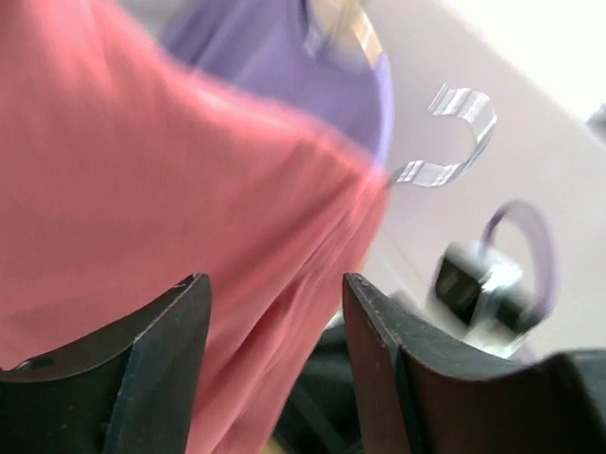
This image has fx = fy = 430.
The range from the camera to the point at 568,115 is 646 mm.
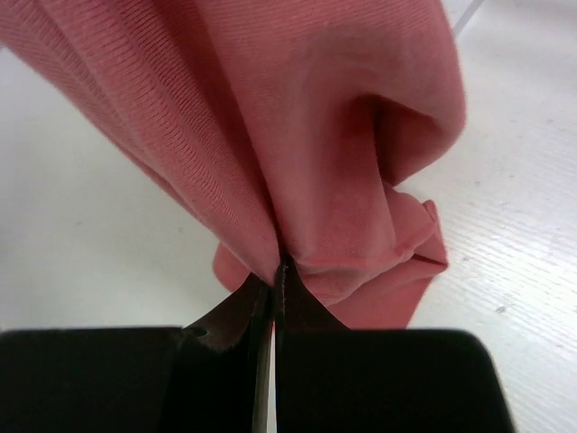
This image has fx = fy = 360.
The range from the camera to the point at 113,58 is 69 mm.
